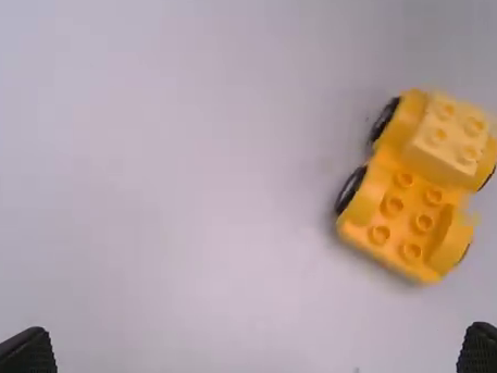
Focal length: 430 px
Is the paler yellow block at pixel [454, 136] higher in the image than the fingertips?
Yes.
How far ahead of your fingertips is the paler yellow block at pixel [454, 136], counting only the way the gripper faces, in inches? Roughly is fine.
5 inches.
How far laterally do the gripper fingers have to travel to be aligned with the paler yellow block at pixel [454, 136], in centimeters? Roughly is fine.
Right: 9 centimeters.
